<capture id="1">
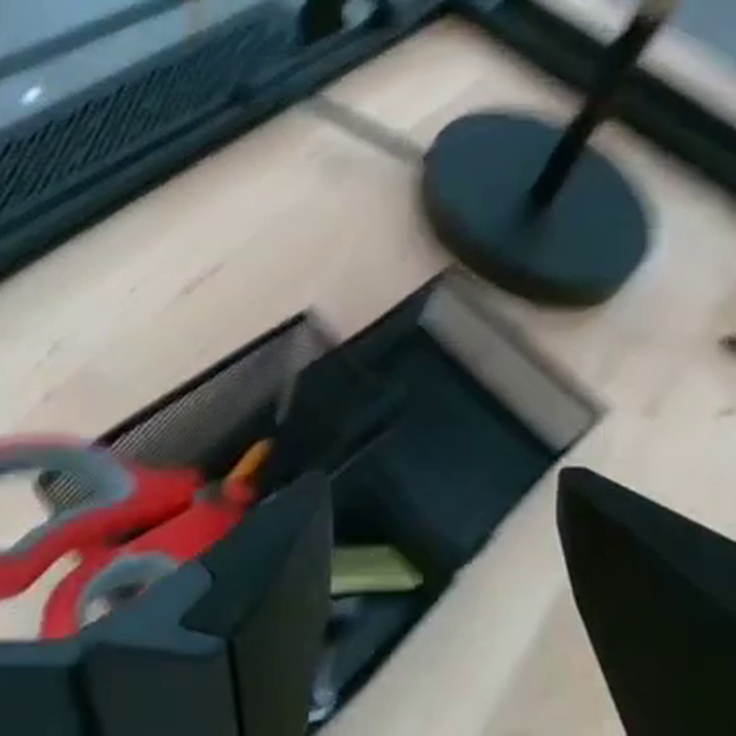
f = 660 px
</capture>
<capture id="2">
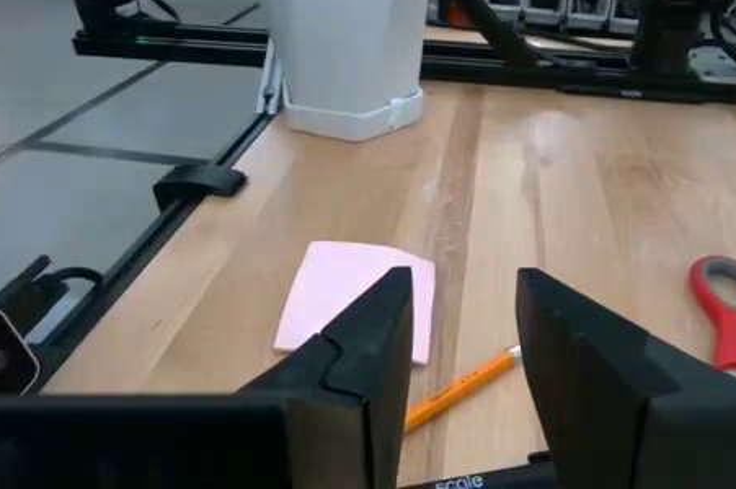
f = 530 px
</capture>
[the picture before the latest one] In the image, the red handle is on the left.
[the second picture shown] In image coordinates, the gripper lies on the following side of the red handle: left.
